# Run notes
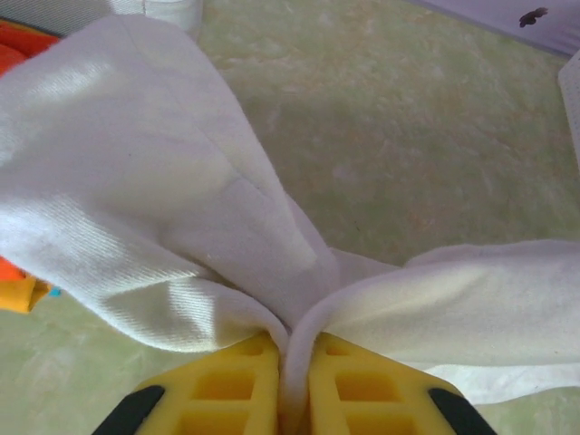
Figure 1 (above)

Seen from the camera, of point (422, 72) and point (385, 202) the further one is point (422, 72).
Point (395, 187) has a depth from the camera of 0.437 m.
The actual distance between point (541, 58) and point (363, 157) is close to 0.446 m.
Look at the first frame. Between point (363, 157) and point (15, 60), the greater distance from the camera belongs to point (363, 157).
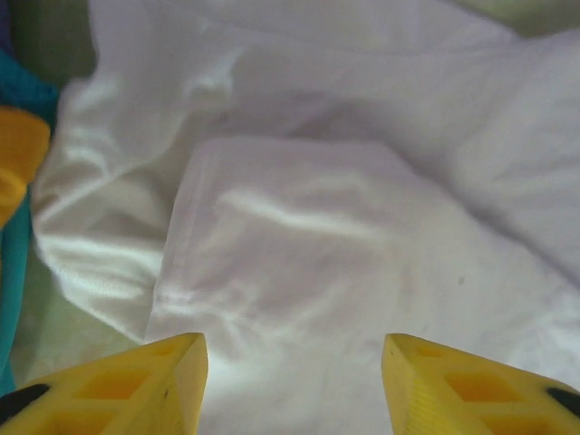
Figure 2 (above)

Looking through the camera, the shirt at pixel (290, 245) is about 0.184 m away.
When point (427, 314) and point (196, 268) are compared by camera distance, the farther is point (427, 314).
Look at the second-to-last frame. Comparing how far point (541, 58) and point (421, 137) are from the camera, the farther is point (541, 58).
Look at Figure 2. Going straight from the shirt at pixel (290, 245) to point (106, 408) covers 0.130 m.
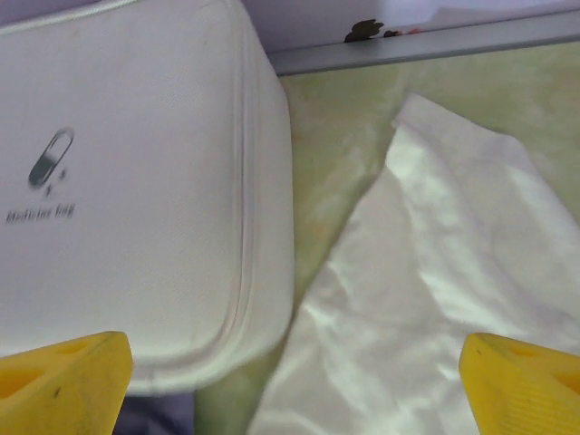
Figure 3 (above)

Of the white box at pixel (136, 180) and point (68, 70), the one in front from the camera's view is the white box at pixel (136, 180).
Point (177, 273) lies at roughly 0.170 m from the camera.
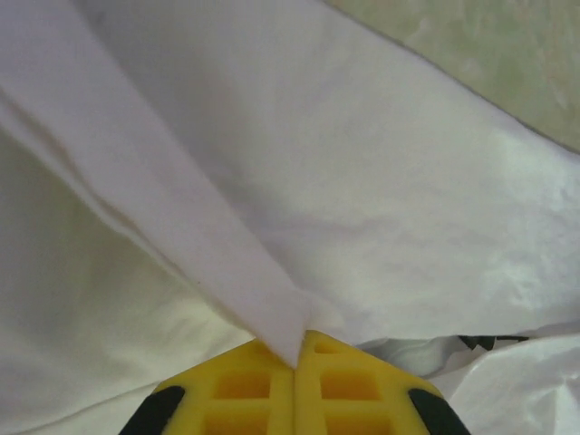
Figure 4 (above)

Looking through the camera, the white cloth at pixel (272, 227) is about 0.153 m away.
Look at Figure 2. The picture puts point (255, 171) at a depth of 0.175 m.
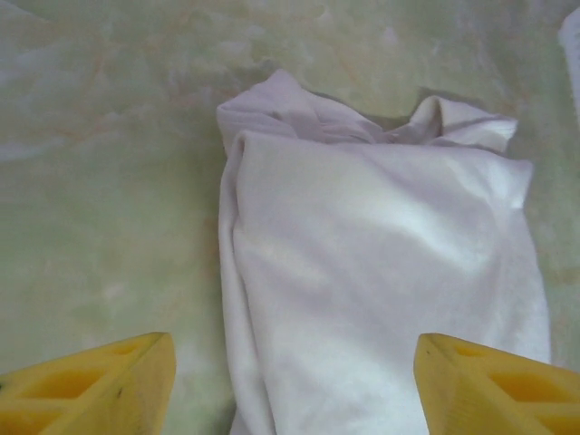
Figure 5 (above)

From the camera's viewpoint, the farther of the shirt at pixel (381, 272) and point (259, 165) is the shirt at pixel (381, 272).
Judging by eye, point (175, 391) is 0.163 m from the camera.
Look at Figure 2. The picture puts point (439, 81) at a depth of 0.186 m.
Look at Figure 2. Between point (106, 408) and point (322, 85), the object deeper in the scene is point (322, 85).
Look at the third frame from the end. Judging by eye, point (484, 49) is 0.253 m from the camera.
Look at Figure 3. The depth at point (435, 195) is 0.237 m.
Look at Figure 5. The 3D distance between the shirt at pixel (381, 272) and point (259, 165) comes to 0.086 m.
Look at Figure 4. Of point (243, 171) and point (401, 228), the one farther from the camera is point (401, 228).
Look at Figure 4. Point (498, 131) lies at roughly 0.217 m from the camera.
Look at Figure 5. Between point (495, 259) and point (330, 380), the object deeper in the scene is point (495, 259).
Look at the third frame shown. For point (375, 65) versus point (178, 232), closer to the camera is point (178, 232).
